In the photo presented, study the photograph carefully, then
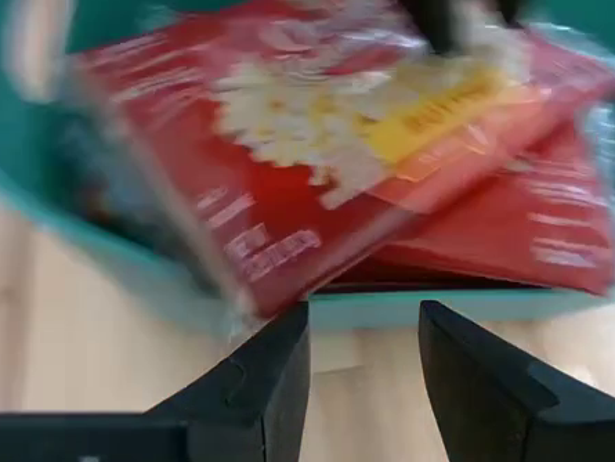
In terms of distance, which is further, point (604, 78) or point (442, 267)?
point (604, 78)

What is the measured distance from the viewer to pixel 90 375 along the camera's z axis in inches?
6.92

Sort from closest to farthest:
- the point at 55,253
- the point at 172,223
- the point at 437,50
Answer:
the point at 172,223
the point at 437,50
the point at 55,253

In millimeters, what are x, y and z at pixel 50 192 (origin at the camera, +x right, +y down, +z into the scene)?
(-72, -11, 128)

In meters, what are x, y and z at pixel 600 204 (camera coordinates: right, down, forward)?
(0.094, -0.009, 0.139)

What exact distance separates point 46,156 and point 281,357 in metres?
0.097

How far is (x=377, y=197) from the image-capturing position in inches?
4.64

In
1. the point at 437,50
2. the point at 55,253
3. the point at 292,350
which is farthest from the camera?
the point at 55,253

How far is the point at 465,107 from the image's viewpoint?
0.444 ft

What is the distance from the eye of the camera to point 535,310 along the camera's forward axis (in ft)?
0.630

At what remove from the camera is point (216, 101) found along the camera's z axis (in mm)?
128

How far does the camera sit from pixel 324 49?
141 mm

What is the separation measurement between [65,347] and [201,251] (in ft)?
0.342

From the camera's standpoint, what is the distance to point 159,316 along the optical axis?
7.50 inches

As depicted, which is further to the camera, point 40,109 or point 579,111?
point 579,111

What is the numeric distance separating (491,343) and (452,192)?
6.0 centimetres

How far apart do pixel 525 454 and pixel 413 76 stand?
0.112 metres

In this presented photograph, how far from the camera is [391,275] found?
13.7cm

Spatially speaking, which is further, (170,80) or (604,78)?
(604,78)

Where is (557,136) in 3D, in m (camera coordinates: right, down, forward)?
(0.085, -0.032, 0.149)

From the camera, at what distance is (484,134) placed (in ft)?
0.438

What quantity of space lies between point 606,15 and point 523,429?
0.250m

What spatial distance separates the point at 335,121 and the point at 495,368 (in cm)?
8.1
